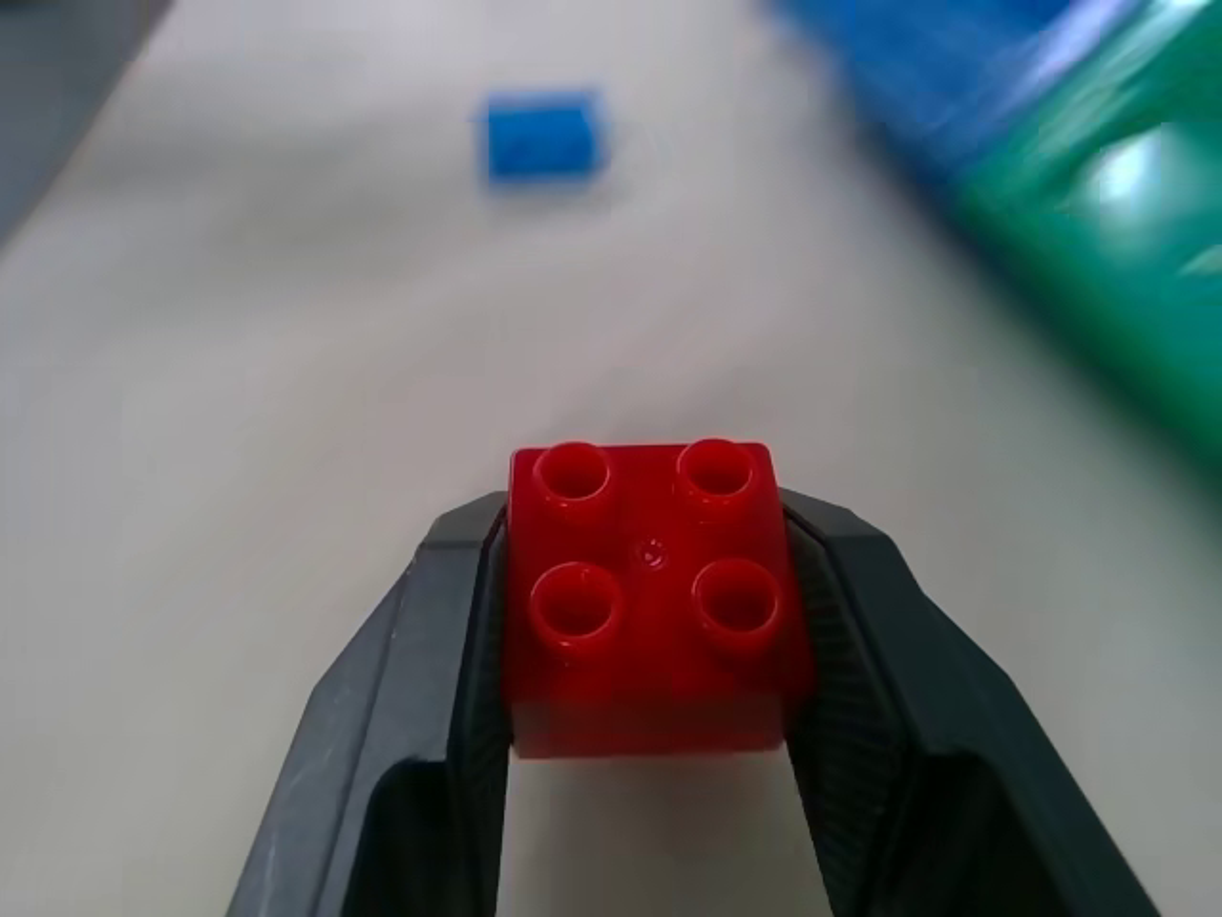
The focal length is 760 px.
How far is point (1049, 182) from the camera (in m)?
0.137
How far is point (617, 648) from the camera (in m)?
0.074
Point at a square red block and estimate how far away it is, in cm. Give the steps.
Location: (653, 597)
Edge pixels: (654, 446), (658, 756)
Apparent span = sqrt((658 - 654)**2 + (756 - 446)**2) = 310 px
True span ~ 3.4 cm
Distance from the camera = focal length * true span / apparent span = 760 * 3.4 / 310 = 8.3 cm
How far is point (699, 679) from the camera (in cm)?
7.2
